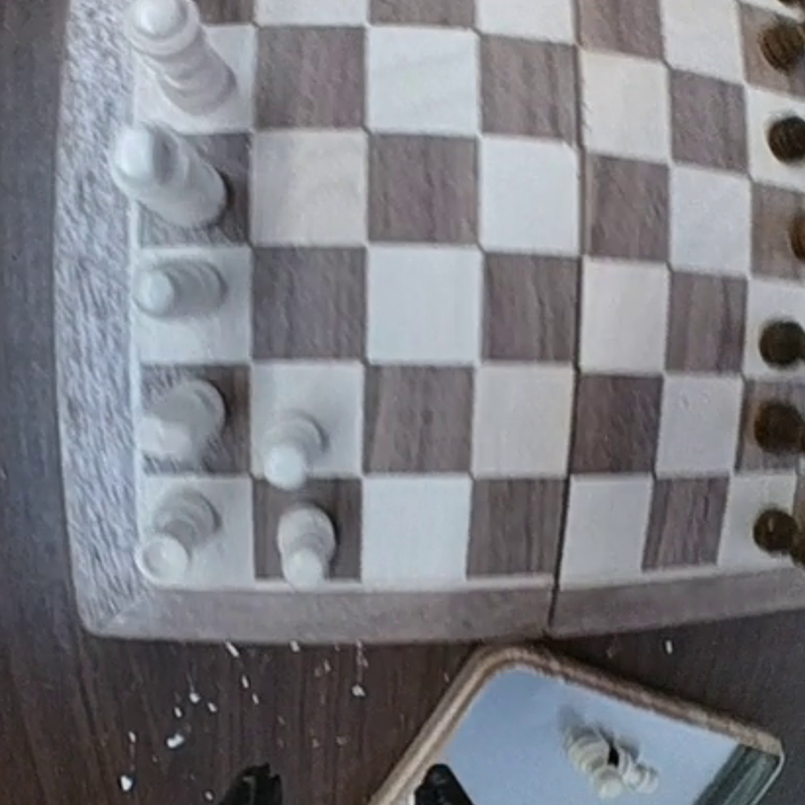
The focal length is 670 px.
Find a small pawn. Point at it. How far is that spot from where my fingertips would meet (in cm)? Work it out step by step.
Where the fingertips would meet: at (347, 794), depth ~ 9.2 cm
Small pawn: at (308, 531), depth ~ 17.3 cm
Ahead = object depth - fingertip depth = 17.3 - 9.2 = 8.1 cm
Right of the fingertips ~ -0.9 cm
Down from the fingertips ~ -3.0 cm
Distance = sqrt(ahead**2 + right**2 + down**2) = sqrt(8.1**2 + (-0.9)**2 + (-3.0)**2) = 8.7 cm
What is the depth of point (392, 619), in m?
0.188
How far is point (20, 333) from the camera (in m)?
0.191
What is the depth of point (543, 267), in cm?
16.8
